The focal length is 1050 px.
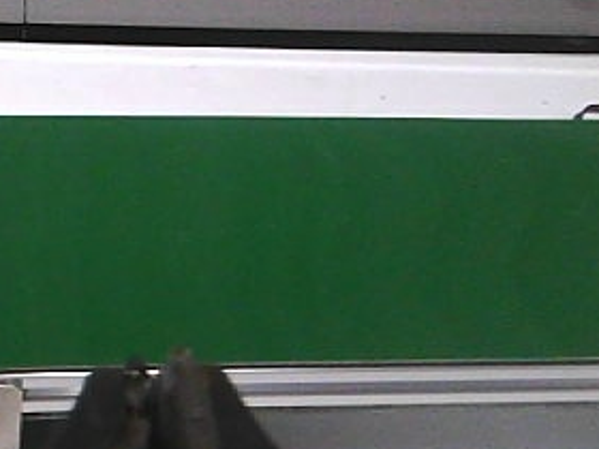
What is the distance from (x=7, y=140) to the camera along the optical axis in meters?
0.447

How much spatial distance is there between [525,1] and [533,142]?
0.725ft

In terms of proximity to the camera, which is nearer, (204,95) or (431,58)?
(204,95)

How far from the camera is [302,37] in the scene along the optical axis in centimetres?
68.7

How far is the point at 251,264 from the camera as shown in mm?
414

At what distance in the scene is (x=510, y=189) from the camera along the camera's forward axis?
47.9 cm

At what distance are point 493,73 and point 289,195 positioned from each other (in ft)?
0.950

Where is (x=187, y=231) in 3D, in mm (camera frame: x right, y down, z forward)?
(-45, 3, 421)

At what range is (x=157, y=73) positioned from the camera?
633 millimetres

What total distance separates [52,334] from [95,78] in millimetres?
283

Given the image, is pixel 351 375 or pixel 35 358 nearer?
pixel 35 358

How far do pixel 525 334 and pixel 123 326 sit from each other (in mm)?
150

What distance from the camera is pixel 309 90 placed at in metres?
0.647

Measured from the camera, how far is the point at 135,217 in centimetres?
42.4

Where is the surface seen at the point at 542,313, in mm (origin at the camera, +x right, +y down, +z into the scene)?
(91, 34, 421)

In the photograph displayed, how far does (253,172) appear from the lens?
458 mm

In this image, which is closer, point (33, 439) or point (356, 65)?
point (33, 439)

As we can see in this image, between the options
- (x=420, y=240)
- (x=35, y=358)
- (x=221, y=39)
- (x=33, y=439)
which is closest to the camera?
(x=35, y=358)

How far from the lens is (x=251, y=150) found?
47.0cm

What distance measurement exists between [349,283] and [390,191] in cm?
6.4

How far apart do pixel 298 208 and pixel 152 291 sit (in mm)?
81

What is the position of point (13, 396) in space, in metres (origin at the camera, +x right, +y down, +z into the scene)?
(-0.098, 0.059, 0.354)

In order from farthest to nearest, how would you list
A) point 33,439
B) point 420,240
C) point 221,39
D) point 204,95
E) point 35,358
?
point 221,39
point 204,95
point 420,240
point 33,439
point 35,358
